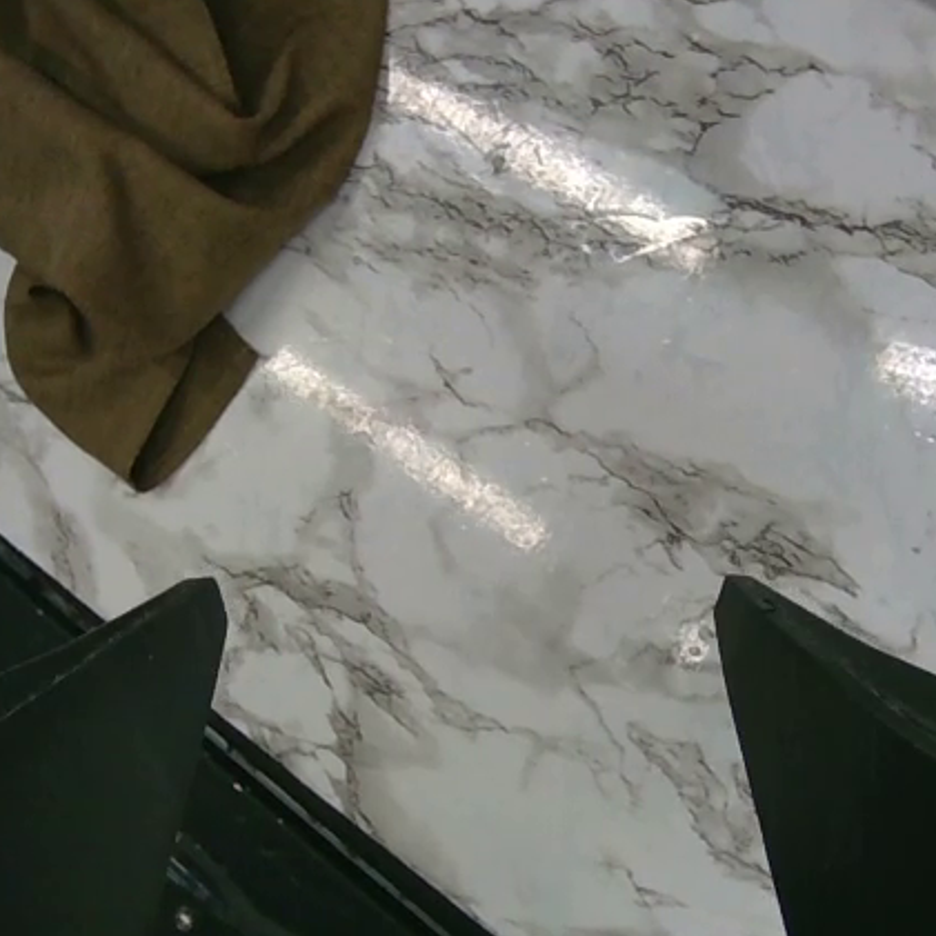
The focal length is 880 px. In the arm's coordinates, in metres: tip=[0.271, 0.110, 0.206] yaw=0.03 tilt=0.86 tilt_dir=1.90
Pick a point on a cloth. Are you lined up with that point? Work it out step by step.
Cloth: at (143, 112)
Going straight down, the gripper lands at: (653, 504)
Gap right in the image: about -0.186 m
Gap up in the image: about 0.154 m
Image right, in the arm's axes = (cos(yaw), sin(yaw)) = (cos(0.03), sin(0.03)) = (1.000, 0.030)
Image up, in the arm's axes = (-sin(yaw), cos(yaw)) = (-0.030, 1.000)
Move = gap right * image right + gap up * image up = -0.186 * (1.000, 0.030) + 0.154 * (-0.030, 1.000) = (-0.191, 0.148) m
Target = tip + move = (0.271, 0.110) + (-0.191, 0.148) = (0.080, 0.258) m
Length of the move = sqrt((-0.191)^2 + 0.148^2) = 0.242 m
Lined up (within 0.02 m)? 0.242 >= 0.02, so no
